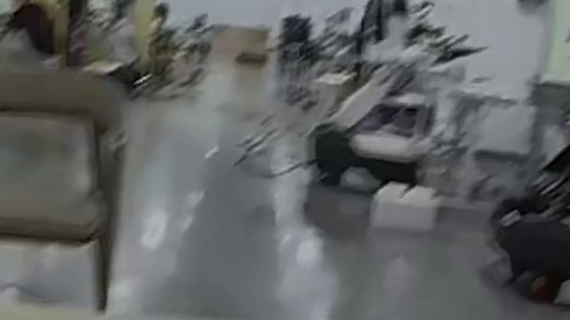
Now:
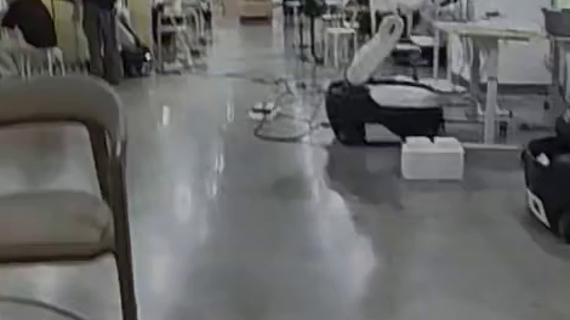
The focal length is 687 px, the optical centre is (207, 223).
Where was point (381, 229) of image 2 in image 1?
[349, 267]
